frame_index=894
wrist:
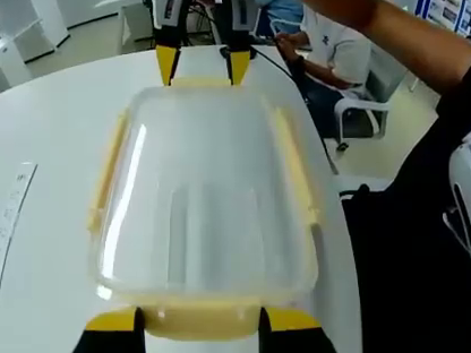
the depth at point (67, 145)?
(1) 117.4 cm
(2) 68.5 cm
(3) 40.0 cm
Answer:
3
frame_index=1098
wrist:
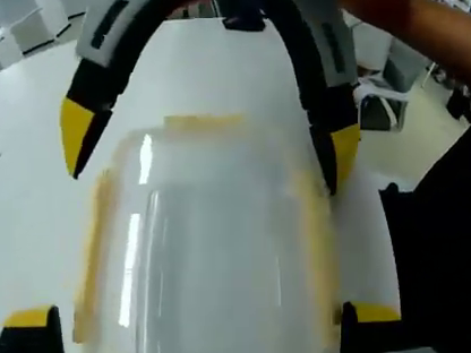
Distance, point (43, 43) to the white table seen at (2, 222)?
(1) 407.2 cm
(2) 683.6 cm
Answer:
1
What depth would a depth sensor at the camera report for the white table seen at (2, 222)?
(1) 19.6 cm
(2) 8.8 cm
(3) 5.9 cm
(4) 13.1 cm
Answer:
1
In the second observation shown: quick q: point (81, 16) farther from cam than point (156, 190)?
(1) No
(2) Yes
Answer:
2
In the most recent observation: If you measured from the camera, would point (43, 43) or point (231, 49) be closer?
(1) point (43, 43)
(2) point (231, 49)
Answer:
2
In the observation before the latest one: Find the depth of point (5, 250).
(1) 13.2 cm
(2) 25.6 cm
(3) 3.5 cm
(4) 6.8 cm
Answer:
2
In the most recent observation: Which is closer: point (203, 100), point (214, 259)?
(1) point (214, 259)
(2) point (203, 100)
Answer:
1
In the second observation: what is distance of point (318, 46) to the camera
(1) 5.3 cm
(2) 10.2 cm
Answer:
2
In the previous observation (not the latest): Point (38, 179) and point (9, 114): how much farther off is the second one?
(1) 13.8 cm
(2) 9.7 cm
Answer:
1
